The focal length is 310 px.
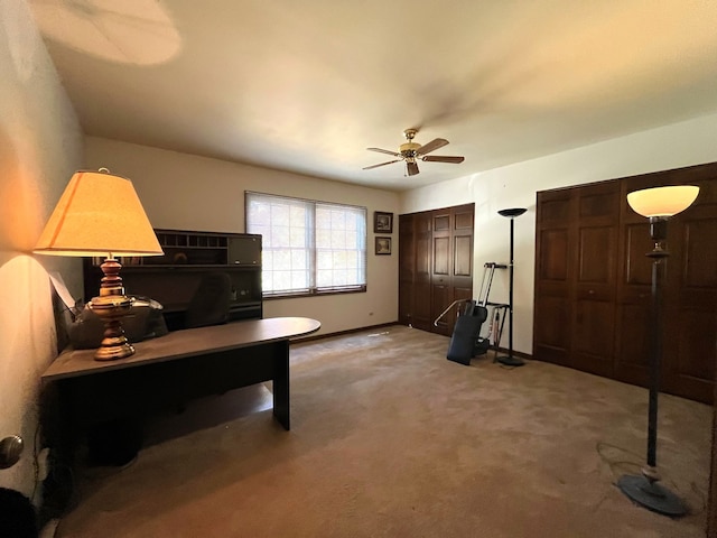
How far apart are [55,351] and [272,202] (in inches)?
120

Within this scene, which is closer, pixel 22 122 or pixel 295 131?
pixel 22 122

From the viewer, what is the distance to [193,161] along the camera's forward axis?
3830 millimetres

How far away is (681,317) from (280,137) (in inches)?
169

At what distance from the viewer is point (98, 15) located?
1.64 meters

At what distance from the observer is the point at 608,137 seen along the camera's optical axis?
324cm

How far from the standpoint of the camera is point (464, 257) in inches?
190

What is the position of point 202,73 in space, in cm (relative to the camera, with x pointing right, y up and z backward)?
(-109, 136, -213)

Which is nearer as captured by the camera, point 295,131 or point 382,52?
point 382,52

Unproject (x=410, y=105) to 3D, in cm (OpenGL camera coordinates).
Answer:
(44, 136, -256)

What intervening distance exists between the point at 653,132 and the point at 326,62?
330 centimetres

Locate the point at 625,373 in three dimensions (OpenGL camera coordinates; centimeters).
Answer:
(282, -111, -323)

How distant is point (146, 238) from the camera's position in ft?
5.11

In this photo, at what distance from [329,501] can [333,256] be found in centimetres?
378

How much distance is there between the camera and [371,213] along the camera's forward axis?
5.55m

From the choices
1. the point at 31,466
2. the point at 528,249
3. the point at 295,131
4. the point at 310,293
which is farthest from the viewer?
the point at 310,293

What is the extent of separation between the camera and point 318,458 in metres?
2.02

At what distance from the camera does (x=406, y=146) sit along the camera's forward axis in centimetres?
287

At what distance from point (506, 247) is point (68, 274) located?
476cm

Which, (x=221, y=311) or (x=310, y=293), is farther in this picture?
(x=310, y=293)

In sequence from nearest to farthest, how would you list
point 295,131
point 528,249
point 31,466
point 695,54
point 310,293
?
point 31,466, point 695,54, point 295,131, point 528,249, point 310,293

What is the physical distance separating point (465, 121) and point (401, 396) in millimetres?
2657

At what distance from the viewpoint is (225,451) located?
211cm
